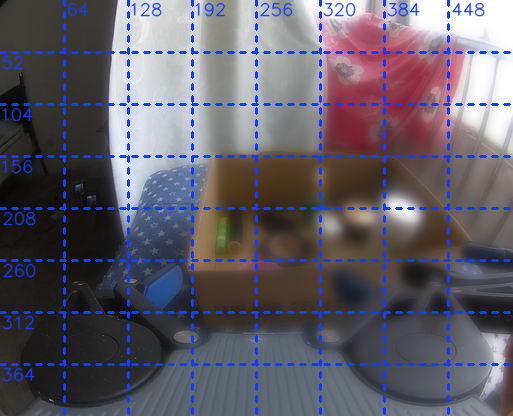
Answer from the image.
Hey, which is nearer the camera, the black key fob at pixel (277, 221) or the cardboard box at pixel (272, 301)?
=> The cardboard box.
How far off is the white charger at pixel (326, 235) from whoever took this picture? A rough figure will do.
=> 306 mm.
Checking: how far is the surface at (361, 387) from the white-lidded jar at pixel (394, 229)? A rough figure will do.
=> 240 mm.
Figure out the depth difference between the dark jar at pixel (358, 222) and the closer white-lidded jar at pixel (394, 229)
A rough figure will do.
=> 94 mm.
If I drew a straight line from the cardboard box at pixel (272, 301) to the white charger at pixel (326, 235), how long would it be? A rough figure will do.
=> 134 mm.
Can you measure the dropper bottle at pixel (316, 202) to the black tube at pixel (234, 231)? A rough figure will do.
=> 126 mm.
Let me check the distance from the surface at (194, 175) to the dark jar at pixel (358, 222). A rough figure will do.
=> 348 mm.
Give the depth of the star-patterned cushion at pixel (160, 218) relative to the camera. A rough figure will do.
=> 390 mm.
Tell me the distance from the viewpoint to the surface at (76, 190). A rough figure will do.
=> 1101 mm.
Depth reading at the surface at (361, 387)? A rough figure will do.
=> 40 mm.
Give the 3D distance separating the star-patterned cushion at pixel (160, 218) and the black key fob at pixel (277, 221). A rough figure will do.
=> 197 mm.
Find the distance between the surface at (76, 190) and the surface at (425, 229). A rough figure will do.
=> 1539 mm.
